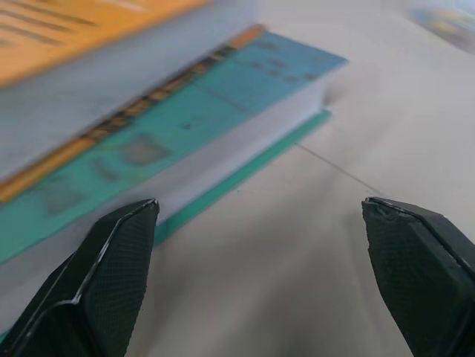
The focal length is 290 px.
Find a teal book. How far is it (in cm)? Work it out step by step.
Location: (203, 139)
Edge pixels: (127, 127), (188, 219)
Span in pixels = √((188 - 127)² + (219 - 127)²) = 110 px
True span ≈ 4.2 cm
Distance = focal length × true span / span in pixels = 290 × 4.2 / 110 = 11.1 cm
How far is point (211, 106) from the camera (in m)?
0.118
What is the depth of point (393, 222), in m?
0.080
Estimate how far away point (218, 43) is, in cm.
14.8
